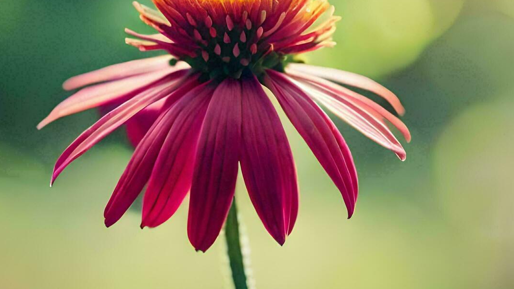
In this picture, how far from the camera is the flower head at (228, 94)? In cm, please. Approximately 18.1 centimetres.
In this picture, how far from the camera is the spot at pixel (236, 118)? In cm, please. Approximately 17.3 centimetres.
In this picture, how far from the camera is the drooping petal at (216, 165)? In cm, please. Approximately 16.7 centimetres.
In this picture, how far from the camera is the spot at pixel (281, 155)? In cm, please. Approximately 16.9 centimetres.
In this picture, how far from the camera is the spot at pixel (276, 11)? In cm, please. Approximately 18.7 centimetres.
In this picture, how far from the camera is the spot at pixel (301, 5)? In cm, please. Approximately 19.1 centimetres.
